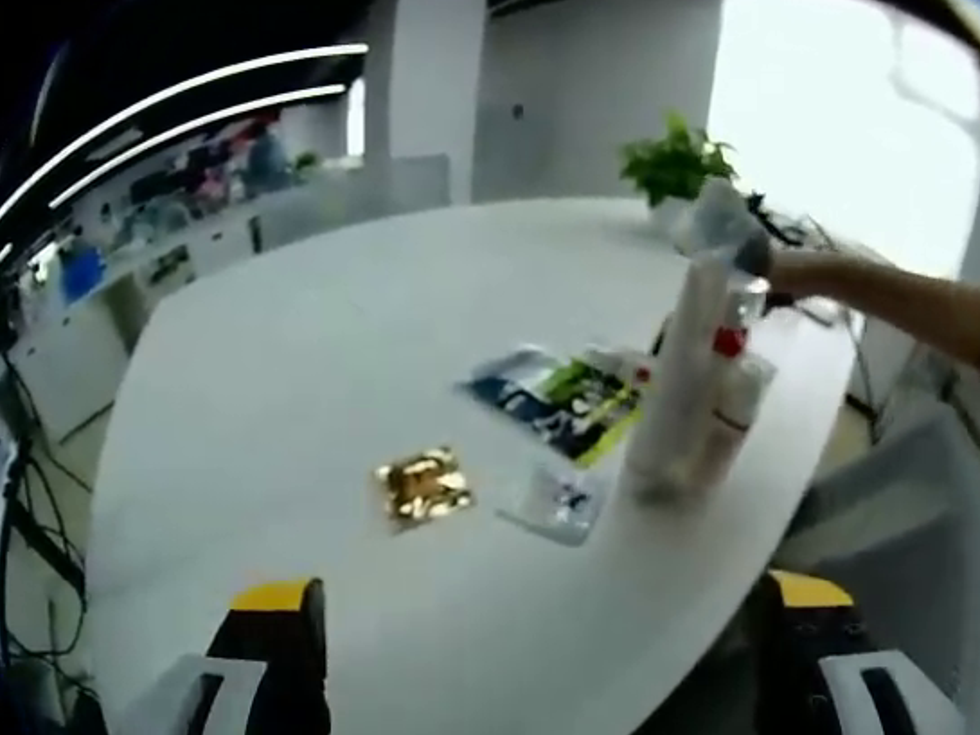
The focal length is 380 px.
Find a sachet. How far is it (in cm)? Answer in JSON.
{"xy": [556, 390], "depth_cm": 36.5}
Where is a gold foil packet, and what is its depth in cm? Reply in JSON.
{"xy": [423, 487], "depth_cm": 27.4}
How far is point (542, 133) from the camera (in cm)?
234.5
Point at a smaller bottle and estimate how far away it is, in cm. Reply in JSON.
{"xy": [730, 399], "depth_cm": 21.9}
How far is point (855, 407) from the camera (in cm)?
159.9
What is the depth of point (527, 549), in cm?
24.3
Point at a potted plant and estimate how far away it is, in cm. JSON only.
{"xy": [673, 162], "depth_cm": 79.6}
